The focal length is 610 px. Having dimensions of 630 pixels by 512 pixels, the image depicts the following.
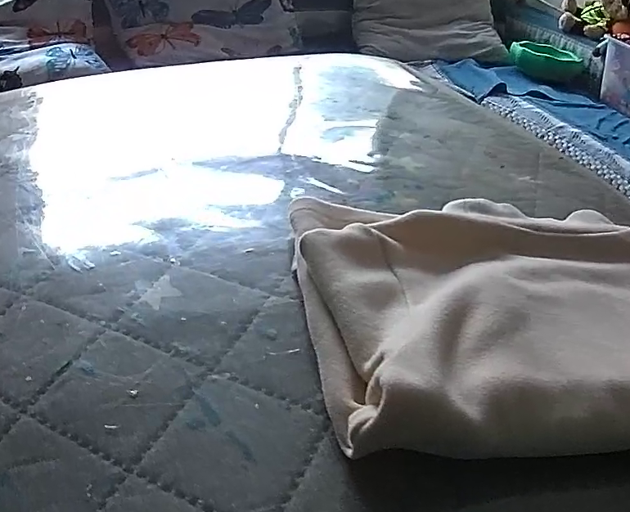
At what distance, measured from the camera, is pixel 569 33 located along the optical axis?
2012 millimetres

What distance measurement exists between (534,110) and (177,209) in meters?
1.507

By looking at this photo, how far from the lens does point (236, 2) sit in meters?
1.811

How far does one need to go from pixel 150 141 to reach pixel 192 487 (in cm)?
29.4

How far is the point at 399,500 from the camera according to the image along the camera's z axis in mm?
174

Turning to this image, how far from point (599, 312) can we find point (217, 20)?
70.74 inches

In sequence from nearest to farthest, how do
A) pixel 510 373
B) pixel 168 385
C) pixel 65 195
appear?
pixel 510 373 < pixel 168 385 < pixel 65 195

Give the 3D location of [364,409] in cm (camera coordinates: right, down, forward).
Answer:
(1.5, 4.5, 17.4)

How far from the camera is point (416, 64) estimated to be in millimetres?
1939

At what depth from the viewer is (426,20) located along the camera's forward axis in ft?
6.737

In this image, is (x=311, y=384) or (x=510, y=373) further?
(x=311, y=384)

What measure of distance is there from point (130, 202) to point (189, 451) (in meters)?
0.185

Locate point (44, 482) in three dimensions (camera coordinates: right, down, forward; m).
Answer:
(-0.087, 0.068, 0.169)

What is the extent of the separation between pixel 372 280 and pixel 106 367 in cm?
10.7

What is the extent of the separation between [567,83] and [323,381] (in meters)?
2.024

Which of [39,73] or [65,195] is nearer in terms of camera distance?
[65,195]

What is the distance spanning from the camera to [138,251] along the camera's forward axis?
289mm

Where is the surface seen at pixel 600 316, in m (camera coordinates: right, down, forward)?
(0.116, 0.021, 0.228)

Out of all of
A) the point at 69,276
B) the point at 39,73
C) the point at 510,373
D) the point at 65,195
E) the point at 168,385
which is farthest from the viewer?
the point at 39,73

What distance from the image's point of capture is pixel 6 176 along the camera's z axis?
36.1 centimetres

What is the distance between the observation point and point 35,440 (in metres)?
0.184

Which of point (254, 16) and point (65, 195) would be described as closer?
point (65, 195)

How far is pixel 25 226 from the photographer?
0.306 meters
